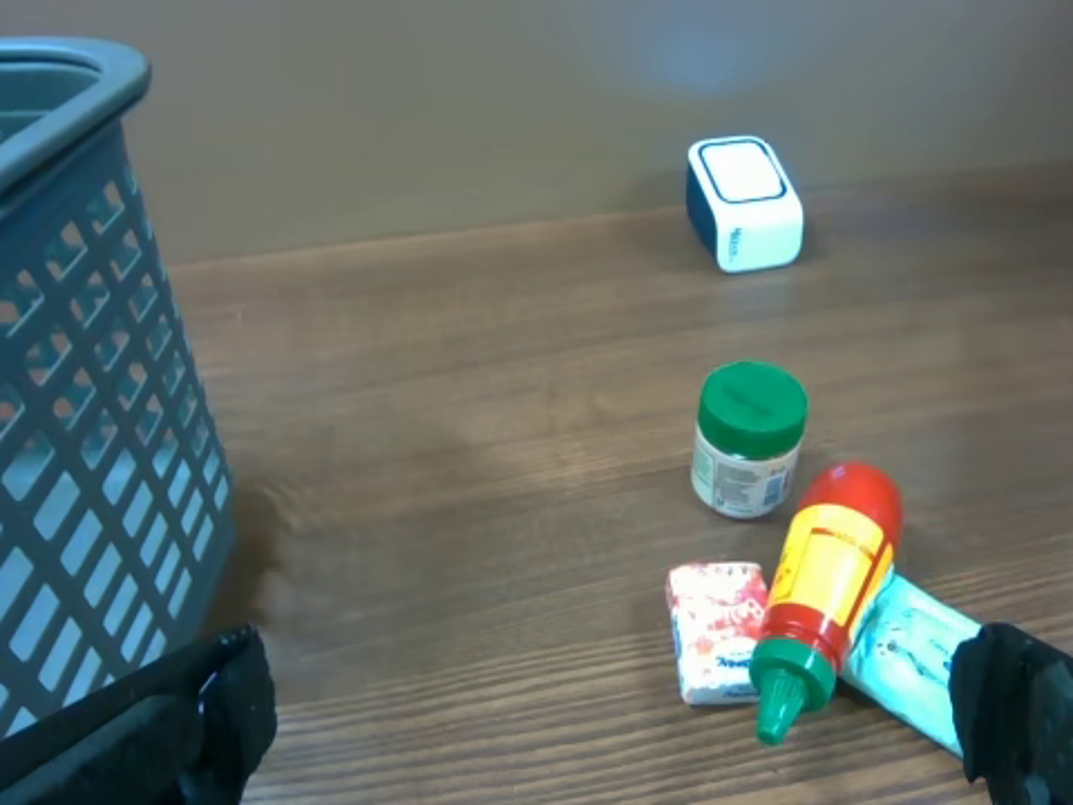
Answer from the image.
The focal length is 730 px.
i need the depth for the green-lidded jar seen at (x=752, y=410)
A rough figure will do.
Close to 44 cm.

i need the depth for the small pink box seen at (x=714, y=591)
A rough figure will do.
Close to 41 cm.

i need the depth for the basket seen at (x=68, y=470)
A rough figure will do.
Close to 28 cm.

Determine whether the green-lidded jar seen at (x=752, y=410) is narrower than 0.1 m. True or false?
True.

